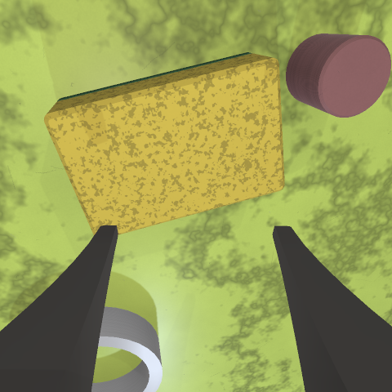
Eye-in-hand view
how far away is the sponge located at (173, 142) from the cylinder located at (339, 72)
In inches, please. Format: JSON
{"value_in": 3.0}

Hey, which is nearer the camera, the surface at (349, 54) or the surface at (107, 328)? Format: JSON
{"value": "surface at (349, 54)"}

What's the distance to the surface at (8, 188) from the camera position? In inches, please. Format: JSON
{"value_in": 6.4}

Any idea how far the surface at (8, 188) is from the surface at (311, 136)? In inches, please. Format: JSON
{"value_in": 6.7}

